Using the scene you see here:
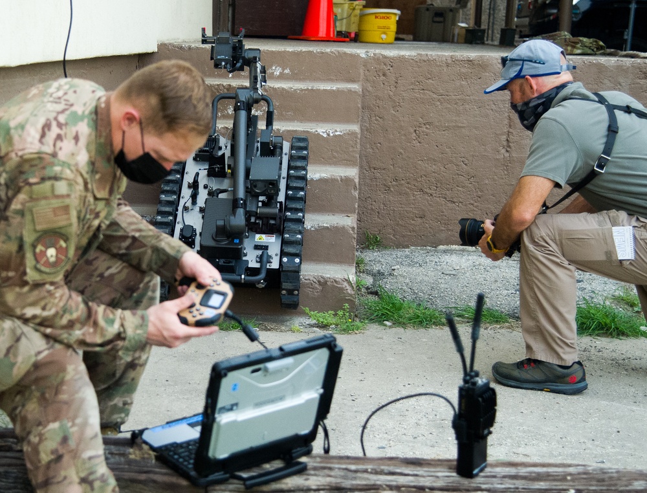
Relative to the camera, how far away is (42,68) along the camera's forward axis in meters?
3.96

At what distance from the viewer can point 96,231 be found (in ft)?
7.98

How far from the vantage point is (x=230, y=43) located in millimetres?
4402

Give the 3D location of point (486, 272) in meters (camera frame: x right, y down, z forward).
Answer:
(1.15, 0.18, 5.44)

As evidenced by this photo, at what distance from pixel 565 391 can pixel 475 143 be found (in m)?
2.53

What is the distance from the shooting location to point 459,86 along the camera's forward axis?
223 inches

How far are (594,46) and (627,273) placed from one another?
3259mm

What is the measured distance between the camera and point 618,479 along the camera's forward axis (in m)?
2.32

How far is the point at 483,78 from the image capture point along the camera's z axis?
561 cm

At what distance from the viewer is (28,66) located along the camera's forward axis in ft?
12.5

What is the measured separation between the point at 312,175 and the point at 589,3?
546 cm

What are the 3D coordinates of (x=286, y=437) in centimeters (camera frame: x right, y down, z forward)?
(-11, 57, 232)

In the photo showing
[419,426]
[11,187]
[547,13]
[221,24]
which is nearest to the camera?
[11,187]

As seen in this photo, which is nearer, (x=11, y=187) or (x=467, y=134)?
(x=11, y=187)

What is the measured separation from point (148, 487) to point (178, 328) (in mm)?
550

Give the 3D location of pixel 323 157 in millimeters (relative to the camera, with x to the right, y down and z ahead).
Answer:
(2, -595, 5184)

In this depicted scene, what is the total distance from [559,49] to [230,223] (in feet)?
6.18

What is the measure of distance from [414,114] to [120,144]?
390cm

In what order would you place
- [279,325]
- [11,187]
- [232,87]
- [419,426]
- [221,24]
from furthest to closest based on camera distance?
[221,24]
[232,87]
[279,325]
[419,426]
[11,187]

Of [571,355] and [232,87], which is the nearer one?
[571,355]

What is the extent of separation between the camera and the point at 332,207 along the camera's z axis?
492 cm

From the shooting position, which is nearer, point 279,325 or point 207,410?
point 207,410

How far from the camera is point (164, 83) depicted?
1984mm
